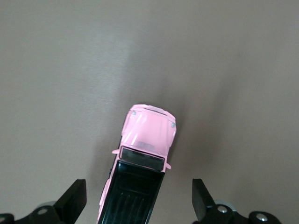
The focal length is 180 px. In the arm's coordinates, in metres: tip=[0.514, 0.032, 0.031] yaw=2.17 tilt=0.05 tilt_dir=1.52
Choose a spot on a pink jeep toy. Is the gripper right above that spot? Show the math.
Pink jeep toy: pixel (139, 163)
Spot straight below the gripper: (139, 182)
Error right in the image ≈ 0.001 m
Error up in the image ≈ 0.020 m
Image right, in the arm's axes = (cos(yaw), sin(yaw)) = (cos(2.17), sin(2.17)) = (-0.564, 0.826)
Image up, in the arm's axes = (-sin(yaw), cos(yaw)) = (-0.826, -0.564)
Move = error right × image right + error up × image up = 0.001 × (-0.564, 0.826) + 0.020 × (-0.826, -0.564) = (-0.017, -0.010) m
New position = tip + move = (0.514, 0.032) + (-0.017, -0.010) = (0.497, 0.022) m
Distance to move = √((-0.017)² + (-0.010)²) = 0.01972 m
Lined up (within 0.02 m)? 0.01972 < 0.02, so yes
